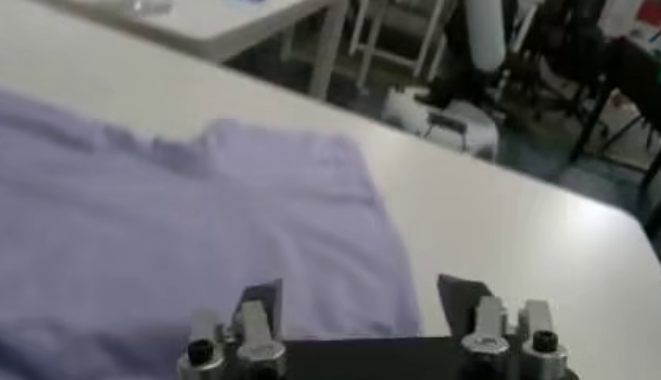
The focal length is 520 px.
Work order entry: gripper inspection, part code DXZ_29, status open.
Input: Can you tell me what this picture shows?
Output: A two-fingered gripper is held over a light purple garment spread on a white table, with chairs and other furniture blurred in the background.
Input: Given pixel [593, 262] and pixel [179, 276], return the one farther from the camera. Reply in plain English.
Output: For pixel [593, 262] versus pixel [179, 276], the deeper object is pixel [593, 262].
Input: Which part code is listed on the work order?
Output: The part code listed is DXZ_29.
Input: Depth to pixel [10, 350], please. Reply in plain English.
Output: The distance between the camera and pixel [10, 350] comes out to 28 cm.
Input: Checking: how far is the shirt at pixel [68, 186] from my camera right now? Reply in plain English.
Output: The shirt at pixel [68, 186] appears at a camera distance of 41 cm.
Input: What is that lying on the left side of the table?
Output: It is a light purple piece of fabric that looks like a shirt.
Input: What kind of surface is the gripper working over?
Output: It is a smooth white tabletop with a rounded corner.
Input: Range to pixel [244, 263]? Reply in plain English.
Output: Pixel [244, 263] lies at roughly 38 cm from the camera.
